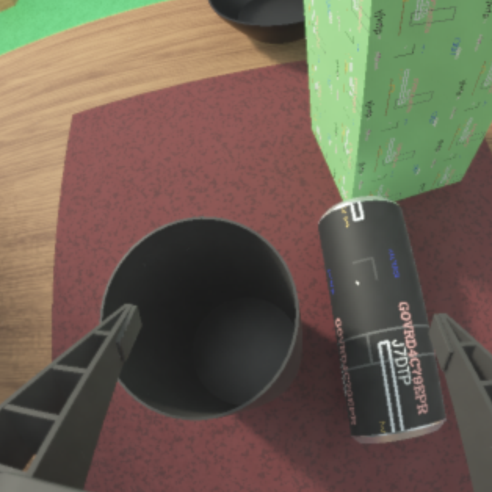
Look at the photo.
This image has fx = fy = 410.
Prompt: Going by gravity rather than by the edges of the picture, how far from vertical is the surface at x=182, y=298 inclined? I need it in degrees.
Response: about 2°

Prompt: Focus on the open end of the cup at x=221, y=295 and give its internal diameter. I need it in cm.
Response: about 7.8 cm

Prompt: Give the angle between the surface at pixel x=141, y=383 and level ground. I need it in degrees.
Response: about 89°

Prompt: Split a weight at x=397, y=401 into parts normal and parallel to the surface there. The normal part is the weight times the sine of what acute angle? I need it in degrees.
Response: about 83°

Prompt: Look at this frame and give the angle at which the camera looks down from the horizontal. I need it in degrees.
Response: about 66°

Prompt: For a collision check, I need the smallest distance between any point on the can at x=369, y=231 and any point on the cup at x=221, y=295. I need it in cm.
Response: about 1.9 cm

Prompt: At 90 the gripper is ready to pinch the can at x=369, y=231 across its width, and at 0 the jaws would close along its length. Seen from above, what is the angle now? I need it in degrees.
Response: about 81°

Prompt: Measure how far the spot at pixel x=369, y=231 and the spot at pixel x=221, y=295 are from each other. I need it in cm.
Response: about 9.9 cm

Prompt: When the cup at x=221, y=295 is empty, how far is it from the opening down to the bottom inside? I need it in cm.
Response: about 11.0 cm

